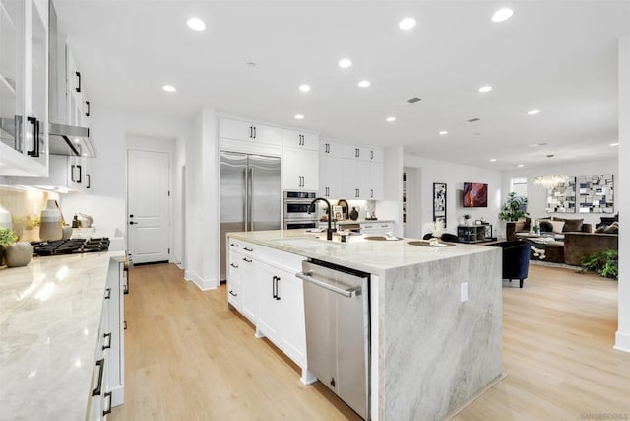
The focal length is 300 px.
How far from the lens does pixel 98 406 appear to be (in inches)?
43.7

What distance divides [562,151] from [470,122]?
440cm

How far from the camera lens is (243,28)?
8.11 feet

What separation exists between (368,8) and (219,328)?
3.09 metres

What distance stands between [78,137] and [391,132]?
16.8ft

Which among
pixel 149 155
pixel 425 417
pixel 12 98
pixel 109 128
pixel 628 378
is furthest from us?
pixel 149 155

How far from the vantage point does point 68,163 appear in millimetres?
2539

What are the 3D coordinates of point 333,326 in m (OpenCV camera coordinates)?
(0.11, 0.68, 1.79)

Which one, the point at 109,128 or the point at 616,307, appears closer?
the point at 616,307

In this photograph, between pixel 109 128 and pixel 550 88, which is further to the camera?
pixel 109 128

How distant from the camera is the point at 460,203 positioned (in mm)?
10062

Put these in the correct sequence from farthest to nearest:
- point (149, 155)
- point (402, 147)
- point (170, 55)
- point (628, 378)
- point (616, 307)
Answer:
point (402, 147) > point (149, 155) > point (616, 307) > point (170, 55) > point (628, 378)

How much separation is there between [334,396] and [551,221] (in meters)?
9.87

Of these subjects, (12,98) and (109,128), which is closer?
(12,98)

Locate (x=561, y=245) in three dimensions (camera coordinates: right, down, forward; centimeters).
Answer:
(491, 71, 606)

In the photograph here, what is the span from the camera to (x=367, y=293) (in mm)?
1575

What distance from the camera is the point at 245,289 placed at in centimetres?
308

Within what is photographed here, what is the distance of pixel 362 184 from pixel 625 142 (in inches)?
183

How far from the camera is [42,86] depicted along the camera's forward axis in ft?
5.02

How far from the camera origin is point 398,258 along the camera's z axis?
1.75m

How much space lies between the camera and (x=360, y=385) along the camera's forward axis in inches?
64.3

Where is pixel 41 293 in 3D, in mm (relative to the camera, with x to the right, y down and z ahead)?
(-1040, 315, 1159)

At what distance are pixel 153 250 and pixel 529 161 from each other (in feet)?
34.8
